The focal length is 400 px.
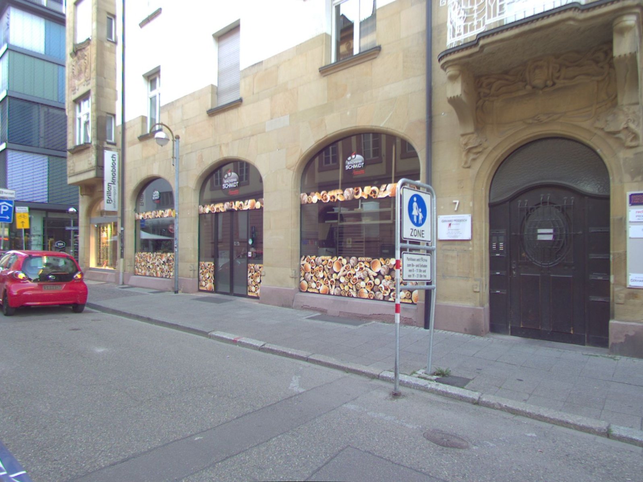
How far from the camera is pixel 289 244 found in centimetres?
907

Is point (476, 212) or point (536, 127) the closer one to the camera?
point (536, 127)

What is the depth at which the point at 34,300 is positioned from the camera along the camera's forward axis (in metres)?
8.64

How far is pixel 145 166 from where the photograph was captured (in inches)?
526

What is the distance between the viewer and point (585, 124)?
5606mm

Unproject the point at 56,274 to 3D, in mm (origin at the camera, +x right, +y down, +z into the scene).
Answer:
(-6131, 765, 8995)

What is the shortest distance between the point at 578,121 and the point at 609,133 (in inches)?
16.7

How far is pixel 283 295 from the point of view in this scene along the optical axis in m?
9.15

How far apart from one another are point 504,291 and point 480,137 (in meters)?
2.40

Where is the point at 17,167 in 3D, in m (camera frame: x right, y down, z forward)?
(-19.57, -4.60, 24.93)

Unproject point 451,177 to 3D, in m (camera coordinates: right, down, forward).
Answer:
(2.14, -1.02, 6.77)

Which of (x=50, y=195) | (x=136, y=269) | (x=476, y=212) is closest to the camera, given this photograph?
(x=476, y=212)

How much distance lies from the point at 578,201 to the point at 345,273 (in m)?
4.21

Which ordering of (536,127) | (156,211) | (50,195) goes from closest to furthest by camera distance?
(536,127) → (156,211) → (50,195)

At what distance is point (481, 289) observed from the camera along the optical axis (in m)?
6.45

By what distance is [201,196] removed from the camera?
11912mm

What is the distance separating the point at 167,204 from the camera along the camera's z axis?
628 inches

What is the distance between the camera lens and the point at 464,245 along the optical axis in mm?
6643

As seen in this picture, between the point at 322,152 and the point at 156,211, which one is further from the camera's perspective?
the point at 156,211

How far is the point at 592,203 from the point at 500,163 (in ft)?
4.49

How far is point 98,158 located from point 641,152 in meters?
15.5

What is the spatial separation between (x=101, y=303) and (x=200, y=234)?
3.17 metres

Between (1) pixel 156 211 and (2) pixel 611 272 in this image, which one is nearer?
(2) pixel 611 272
